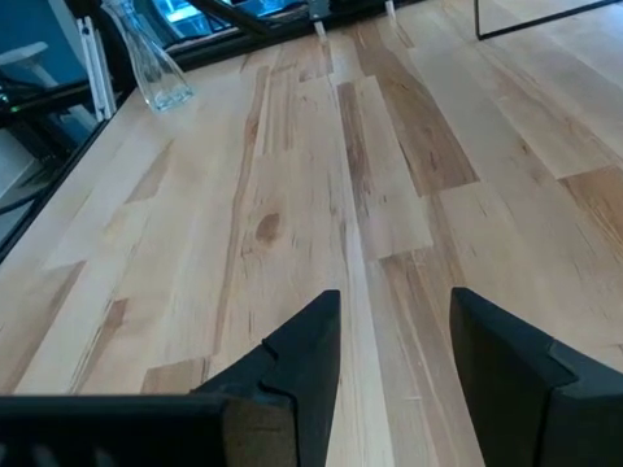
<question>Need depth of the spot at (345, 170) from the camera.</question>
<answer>Its depth is about 34.2cm.</answer>
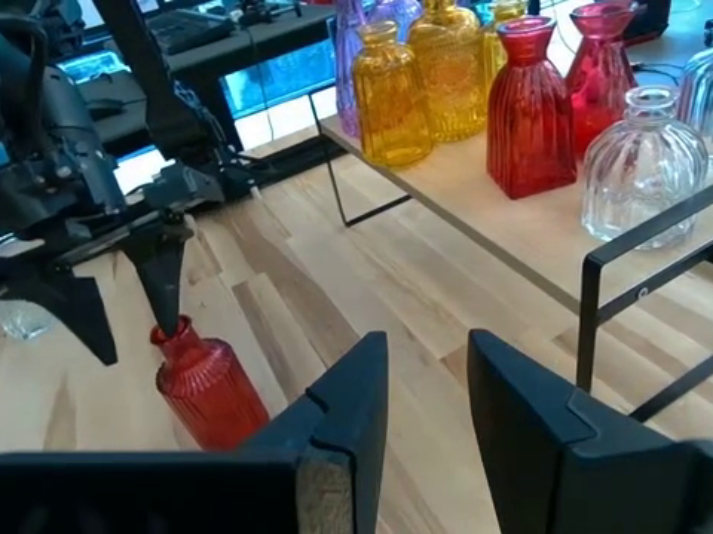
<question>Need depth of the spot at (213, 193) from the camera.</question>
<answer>Its depth is about 36.7cm.</answer>
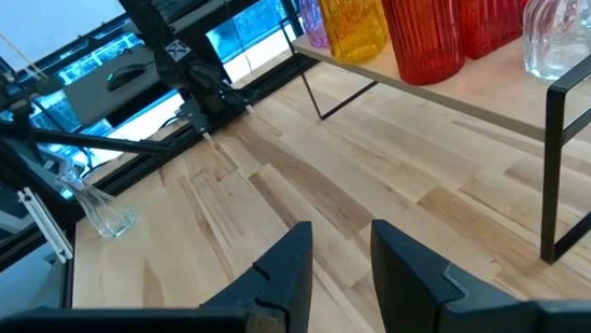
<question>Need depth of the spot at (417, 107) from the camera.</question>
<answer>Its depth is about 54.4cm.</answer>
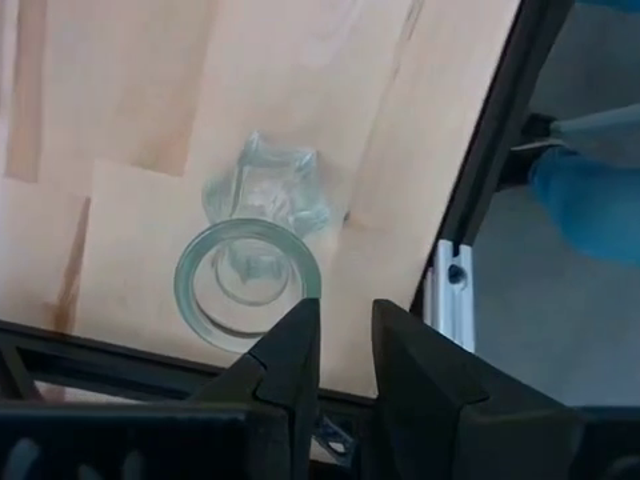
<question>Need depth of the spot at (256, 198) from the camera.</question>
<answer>Its depth is about 23.2cm.</answer>
